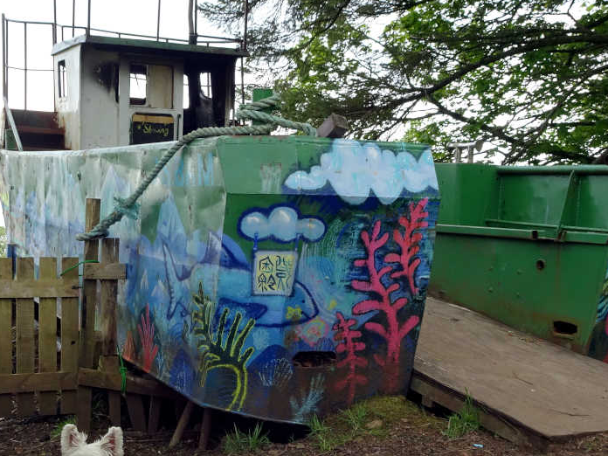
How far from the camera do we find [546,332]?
25.4 feet

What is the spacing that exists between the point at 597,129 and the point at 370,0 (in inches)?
226

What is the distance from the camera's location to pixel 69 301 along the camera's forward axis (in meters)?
6.81

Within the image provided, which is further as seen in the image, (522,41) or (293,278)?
(522,41)

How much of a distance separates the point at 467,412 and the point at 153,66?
21.4 feet

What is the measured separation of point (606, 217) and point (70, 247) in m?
4.97

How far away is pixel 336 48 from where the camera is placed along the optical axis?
46.5 feet

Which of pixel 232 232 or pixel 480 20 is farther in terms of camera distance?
pixel 480 20

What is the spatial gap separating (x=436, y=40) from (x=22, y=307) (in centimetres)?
872

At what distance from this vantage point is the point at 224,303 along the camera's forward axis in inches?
224

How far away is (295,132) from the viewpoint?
6.41m

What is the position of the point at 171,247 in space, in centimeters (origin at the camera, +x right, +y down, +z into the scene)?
(-97, 14, 639)

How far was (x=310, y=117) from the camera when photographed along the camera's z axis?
1314 cm

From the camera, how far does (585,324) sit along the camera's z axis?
734 centimetres

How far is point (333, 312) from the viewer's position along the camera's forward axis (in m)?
6.02

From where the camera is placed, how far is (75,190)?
8635 mm

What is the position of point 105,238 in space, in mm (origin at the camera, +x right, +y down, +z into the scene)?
(-1618, 81, 7039)

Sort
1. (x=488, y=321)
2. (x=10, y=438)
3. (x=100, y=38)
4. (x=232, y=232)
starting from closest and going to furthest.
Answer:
(x=232, y=232) < (x=10, y=438) < (x=488, y=321) < (x=100, y=38)

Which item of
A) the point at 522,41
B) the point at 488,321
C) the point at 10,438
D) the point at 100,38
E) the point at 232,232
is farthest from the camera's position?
the point at 522,41

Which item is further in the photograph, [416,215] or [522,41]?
[522,41]

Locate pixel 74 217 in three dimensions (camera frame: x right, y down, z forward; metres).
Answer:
(-2.29, -0.11, 8.61)

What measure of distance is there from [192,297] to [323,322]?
911 mm

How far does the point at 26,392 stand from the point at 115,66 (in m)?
5.05
